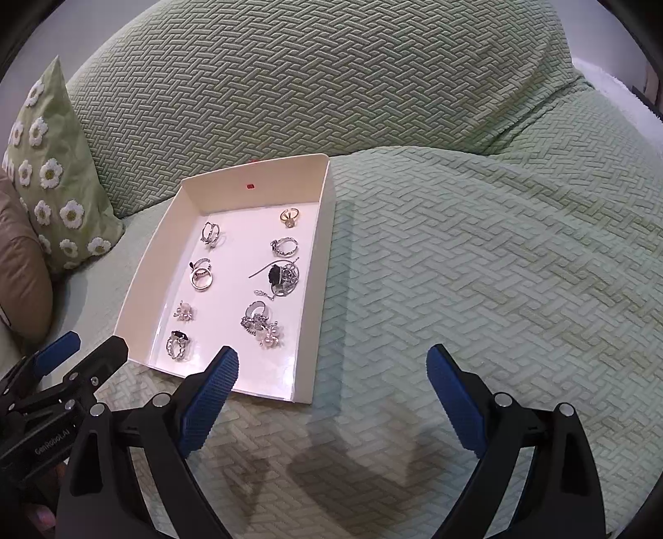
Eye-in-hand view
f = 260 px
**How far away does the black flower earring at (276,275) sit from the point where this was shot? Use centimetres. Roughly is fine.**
20

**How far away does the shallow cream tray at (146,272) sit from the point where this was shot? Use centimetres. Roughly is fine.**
20

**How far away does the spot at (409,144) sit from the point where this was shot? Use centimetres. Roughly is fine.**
30

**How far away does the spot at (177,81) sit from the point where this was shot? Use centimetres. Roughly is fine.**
22

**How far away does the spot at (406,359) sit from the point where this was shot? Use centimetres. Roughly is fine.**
16

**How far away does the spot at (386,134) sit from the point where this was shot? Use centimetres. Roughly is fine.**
29

